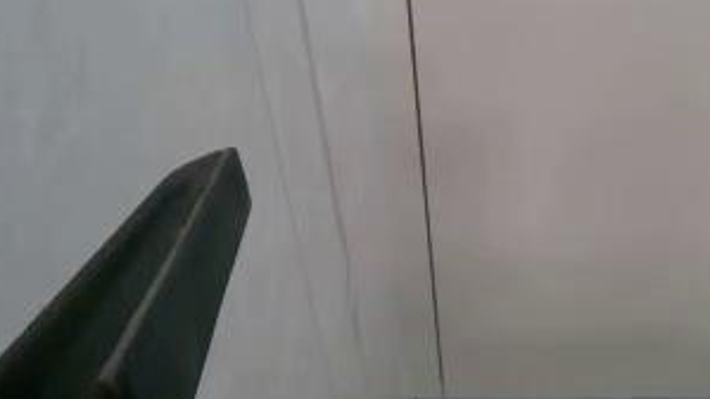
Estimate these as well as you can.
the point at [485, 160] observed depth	591 mm.
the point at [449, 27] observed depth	525 mm.
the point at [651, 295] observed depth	671 mm.
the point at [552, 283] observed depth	670 mm.
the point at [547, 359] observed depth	737 mm.
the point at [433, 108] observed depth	567 mm.
